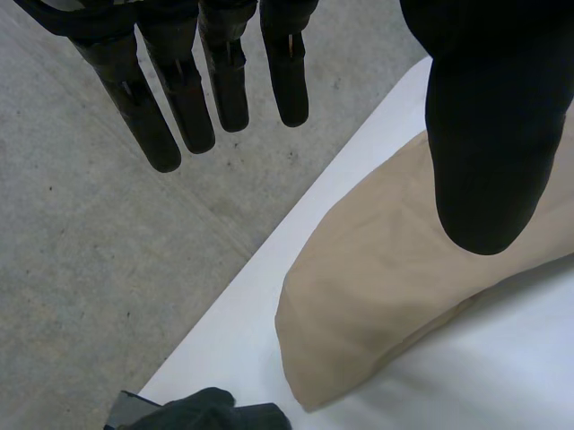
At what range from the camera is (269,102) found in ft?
2.319

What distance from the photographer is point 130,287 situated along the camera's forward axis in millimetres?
577

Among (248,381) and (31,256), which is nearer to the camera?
(248,381)

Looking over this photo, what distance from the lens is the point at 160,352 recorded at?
1.950 feet

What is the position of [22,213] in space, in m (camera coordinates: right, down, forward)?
(-0.389, -0.006, 0.513)

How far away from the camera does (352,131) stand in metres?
0.801

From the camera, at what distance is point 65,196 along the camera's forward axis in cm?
53.9

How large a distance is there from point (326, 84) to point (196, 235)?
0.433 meters

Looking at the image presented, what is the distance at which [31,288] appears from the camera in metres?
0.515

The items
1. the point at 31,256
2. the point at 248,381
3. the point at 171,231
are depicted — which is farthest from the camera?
the point at 171,231

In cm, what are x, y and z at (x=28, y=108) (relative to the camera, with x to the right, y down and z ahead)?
(-38.8, -16.3, 52.1)

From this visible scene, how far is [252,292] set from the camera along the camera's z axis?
551 millimetres

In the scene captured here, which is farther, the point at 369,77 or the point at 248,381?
the point at 369,77

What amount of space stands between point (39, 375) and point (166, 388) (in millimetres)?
189

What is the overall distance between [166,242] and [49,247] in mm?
170

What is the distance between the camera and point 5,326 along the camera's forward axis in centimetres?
50.0

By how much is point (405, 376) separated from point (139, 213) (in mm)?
489

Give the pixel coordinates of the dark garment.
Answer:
(207, 413)
